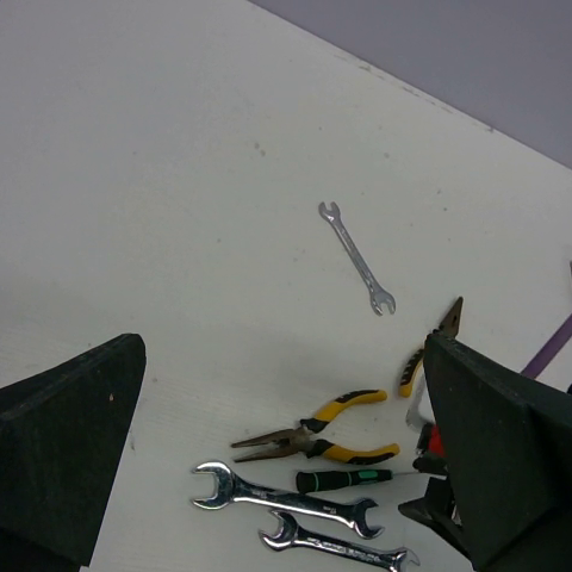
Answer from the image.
[request] What is the distance between the camera and the silver wrench @ 291,536?
[reply] 15.4 inches
[request] What forward distance along the gripper's pointing direction separates the fingertips from the pliers @ 291,441?
[reply] 3.0 inches
